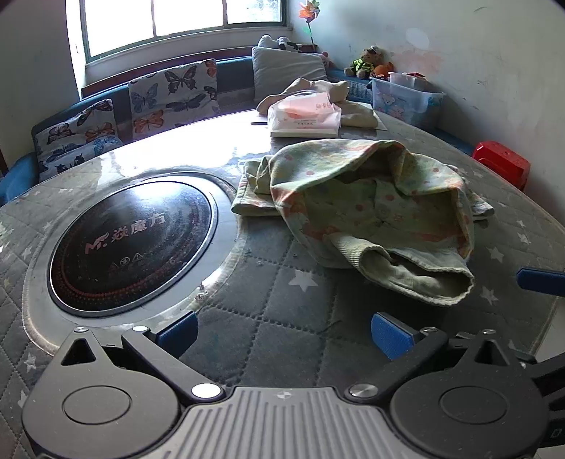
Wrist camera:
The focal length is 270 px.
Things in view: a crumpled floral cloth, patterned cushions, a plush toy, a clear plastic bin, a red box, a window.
Which object has the greater depth, the spot at (238, 89) or the spot at (100, 249)?
=> The spot at (238, 89).
When you look at this picture and think about how far things are from the camera, which would you say is nearer, the table near (291, 283) or the spot at (469, 158)?
=> The table near (291, 283).
Which is further off, the spot at (119, 270) or the spot at (406, 378)?
=> The spot at (119, 270).
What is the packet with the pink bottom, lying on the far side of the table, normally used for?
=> Wiping things clean, if it's tissues
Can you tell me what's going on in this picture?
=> A black gripper with blue-tipped fingers is held over a table with a star-patterned quilted cover, where a crumpled floral cloth lies beside a round dark panel, with a cushioned bench by a window behind.
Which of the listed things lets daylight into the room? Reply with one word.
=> Window
